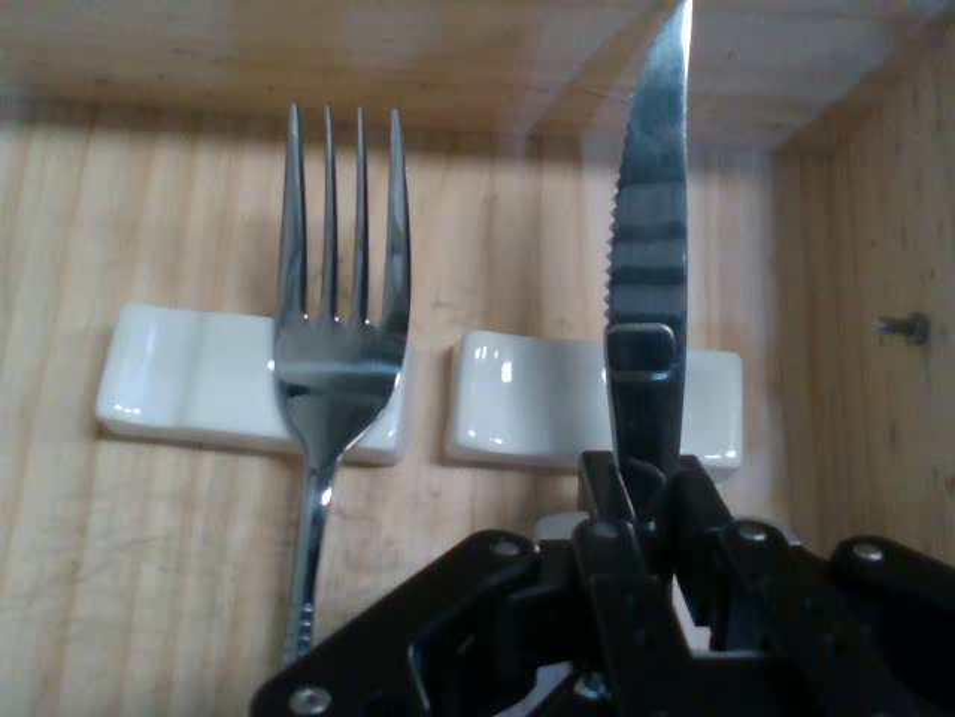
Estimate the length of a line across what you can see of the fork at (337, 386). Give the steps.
True size ≈ 2.9 cm
Endpoints: (273, 382), (393, 390)
Apparent size = √((393 − 273)² + (390 − 382)²) = 120 px
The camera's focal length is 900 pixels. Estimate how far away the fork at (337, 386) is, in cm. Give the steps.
Distance from the camera = focal length × true size / apparent size = 900 × 2.9 / 120 = 21.8 cm
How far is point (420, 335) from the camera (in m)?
0.241
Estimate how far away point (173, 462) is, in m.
0.227
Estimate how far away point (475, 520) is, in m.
0.227
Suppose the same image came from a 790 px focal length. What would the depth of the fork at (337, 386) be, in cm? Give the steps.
Distance from the camera = focal length × true size / apparent size = 790 × 2.9 / 120 = 19.1 cm
